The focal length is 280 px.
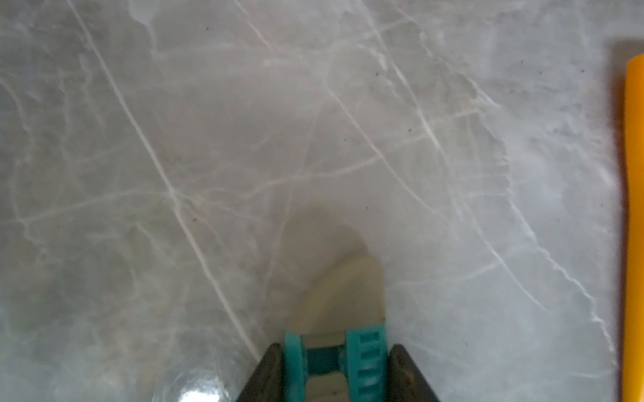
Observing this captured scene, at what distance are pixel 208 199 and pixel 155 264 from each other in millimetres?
27

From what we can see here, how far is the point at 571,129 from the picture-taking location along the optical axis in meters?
0.108

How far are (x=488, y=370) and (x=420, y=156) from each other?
0.080 m

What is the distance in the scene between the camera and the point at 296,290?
100mm

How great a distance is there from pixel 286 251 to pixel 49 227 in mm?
79

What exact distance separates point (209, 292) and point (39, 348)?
2.20 inches

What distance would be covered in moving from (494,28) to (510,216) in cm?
7.0

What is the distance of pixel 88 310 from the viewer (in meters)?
0.097

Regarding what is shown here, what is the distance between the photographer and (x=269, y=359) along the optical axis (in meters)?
0.085

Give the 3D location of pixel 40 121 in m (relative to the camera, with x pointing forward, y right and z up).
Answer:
(0.099, -0.095, 0.025)

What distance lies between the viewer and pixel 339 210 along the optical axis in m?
0.102

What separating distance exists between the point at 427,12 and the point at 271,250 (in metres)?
0.104

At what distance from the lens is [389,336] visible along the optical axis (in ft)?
0.330

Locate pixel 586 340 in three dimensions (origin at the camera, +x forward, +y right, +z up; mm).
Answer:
(104, 103, -51)

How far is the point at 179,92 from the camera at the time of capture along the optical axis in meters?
0.102

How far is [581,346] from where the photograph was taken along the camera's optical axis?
0.104 meters

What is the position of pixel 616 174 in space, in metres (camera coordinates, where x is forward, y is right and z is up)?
(0.108, 0.119, 0.010)

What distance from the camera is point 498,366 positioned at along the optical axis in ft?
0.334
